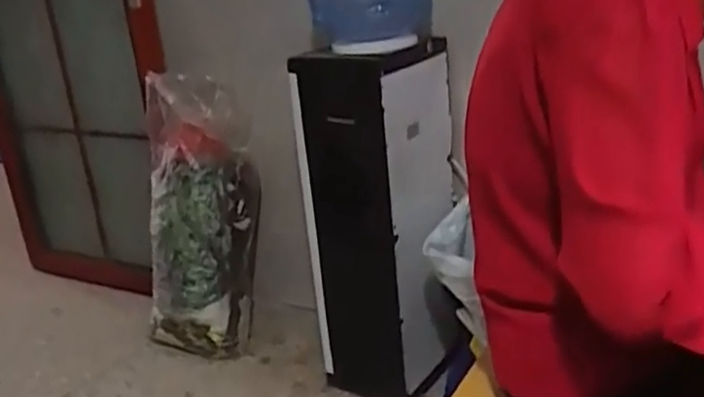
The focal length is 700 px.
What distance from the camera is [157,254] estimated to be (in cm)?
179.9

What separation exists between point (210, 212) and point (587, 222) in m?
1.272

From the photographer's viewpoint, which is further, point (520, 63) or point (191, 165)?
point (191, 165)

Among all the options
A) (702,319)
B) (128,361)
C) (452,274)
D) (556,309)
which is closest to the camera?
(702,319)

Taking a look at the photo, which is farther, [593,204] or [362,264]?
[362,264]

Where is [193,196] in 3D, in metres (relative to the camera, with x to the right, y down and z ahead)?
(-0.397, -0.006, 1.751)

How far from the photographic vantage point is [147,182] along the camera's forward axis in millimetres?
1852

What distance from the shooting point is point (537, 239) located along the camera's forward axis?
78.1 centimetres

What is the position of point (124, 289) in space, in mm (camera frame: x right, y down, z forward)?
(-679, 272, 2084)

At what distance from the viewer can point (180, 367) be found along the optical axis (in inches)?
72.14

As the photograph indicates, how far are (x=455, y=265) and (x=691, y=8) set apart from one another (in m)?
0.688

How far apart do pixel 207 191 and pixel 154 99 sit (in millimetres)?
260

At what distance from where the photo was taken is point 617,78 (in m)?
0.646

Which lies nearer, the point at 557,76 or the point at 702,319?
the point at 702,319

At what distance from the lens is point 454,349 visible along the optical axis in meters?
1.457

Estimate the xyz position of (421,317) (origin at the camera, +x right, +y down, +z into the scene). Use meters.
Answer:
(0.147, 0.252, 1.476)

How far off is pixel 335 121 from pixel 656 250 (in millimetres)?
935

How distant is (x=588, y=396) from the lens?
0.708 meters

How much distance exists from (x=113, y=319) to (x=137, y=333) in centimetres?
14.1

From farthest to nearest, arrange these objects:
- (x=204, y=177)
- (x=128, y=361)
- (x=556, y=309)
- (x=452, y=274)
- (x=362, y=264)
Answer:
1. (x=128, y=361)
2. (x=204, y=177)
3. (x=362, y=264)
4. (x=452, y=274)
5. (x=556, y=309)

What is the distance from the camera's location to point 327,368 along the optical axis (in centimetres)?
172.5

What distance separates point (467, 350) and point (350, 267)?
329 millimetres

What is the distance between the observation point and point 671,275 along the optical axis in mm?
571
